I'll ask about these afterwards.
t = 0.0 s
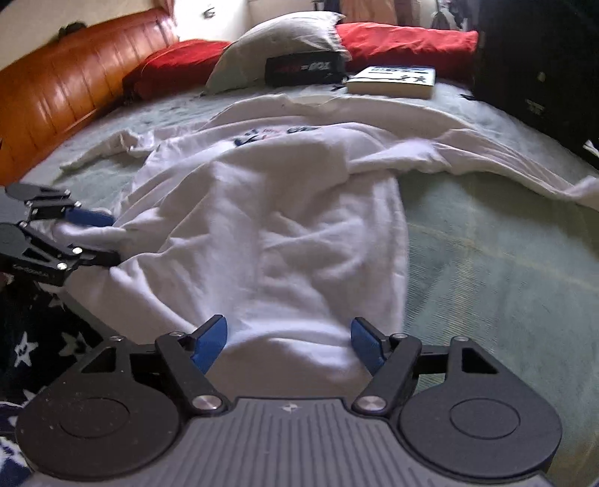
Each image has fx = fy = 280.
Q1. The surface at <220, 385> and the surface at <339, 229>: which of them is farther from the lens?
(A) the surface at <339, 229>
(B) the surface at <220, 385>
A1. (A) the surface at <339, 229>

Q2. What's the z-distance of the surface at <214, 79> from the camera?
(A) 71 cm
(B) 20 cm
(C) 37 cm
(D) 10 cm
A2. (A) 71 cm

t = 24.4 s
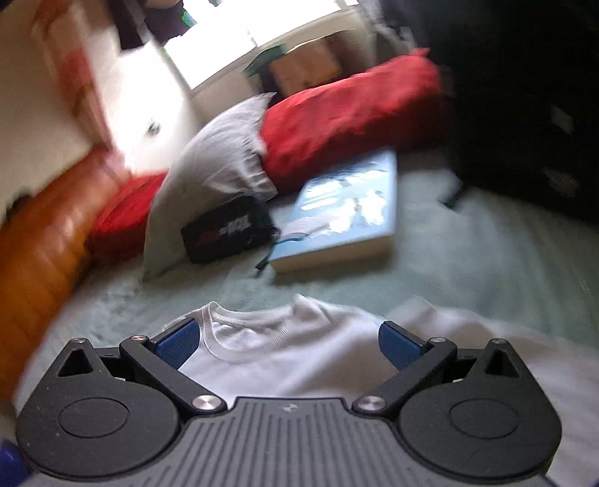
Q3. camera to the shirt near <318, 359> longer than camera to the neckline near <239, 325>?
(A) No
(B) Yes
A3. (A) No

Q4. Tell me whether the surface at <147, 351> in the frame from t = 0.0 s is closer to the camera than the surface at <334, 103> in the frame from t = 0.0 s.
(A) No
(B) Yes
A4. (B) Yes

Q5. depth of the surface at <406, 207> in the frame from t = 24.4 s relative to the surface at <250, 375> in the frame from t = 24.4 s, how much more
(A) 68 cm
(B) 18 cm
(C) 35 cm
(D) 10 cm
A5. (D) 10 cm

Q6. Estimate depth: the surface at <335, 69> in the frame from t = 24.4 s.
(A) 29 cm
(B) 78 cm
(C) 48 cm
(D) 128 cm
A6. (D) 128 cm

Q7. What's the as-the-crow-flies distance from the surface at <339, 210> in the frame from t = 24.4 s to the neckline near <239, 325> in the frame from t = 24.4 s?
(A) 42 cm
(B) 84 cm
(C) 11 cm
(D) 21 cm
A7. (D) 21 cm

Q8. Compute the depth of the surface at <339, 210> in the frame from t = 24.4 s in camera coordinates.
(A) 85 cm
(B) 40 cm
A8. (B) 40 cm

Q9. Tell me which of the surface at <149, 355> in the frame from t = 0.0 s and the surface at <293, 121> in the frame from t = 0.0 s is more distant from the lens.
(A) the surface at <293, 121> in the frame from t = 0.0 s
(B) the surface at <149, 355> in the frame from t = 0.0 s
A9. (A) the surface at <293, 121> in the frame from t = 0.0 s

